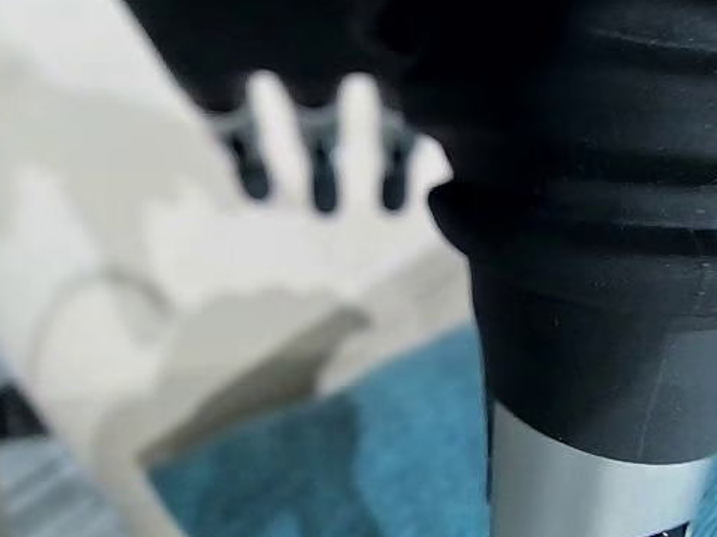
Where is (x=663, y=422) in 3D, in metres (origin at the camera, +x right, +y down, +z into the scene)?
(0.040, 0.020, 0.059)

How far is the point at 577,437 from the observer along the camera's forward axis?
6.3cm

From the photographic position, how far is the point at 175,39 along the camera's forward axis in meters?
0.072

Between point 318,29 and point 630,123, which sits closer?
point 630,123

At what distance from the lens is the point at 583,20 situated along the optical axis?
0.151 feet

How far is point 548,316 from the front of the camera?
60 millimetres

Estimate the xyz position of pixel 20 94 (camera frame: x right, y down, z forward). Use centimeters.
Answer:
(-10.9, -5.6, 16.1)

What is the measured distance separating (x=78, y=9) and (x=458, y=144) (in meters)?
0.161

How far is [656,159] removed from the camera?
0.049 metres

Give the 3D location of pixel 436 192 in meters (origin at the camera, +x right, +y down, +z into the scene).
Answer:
(0.012, -0.011, 0.070)

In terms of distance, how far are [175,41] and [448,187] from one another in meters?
0.045

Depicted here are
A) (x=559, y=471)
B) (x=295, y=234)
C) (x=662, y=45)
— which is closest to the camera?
(x=662, y=45)

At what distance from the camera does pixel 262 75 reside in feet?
0.270

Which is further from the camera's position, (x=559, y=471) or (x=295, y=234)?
(x=295, y=234)

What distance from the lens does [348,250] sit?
194 millimetres

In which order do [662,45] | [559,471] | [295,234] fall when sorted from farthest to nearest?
[295,234], [559,471], [662,45]

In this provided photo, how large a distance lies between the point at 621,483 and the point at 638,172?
0.043 metres

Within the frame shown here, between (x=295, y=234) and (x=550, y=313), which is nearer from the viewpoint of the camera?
(x=550, y=313)

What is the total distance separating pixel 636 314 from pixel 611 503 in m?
0.030

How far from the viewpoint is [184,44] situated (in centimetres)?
7.3

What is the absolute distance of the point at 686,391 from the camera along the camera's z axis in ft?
0.190
